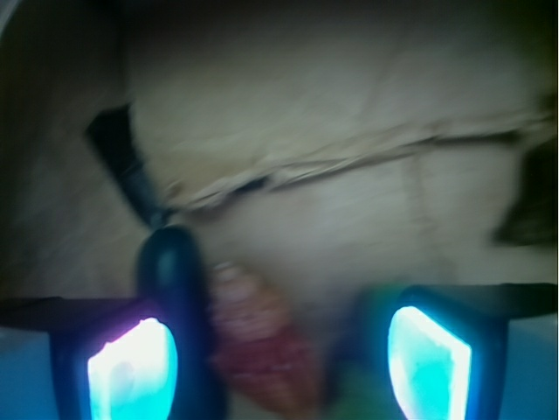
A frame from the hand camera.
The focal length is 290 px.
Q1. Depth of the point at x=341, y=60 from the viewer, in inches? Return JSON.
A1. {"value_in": 3.9}

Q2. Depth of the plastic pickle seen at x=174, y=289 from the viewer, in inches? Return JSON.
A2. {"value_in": 3.8}

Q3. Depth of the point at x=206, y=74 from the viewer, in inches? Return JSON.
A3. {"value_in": 4.3}

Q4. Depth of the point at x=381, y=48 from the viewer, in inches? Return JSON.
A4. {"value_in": 3.8}

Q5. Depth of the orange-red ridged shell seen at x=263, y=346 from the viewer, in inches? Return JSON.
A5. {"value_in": 3.3}

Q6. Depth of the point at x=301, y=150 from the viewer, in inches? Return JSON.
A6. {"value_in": 4.0}

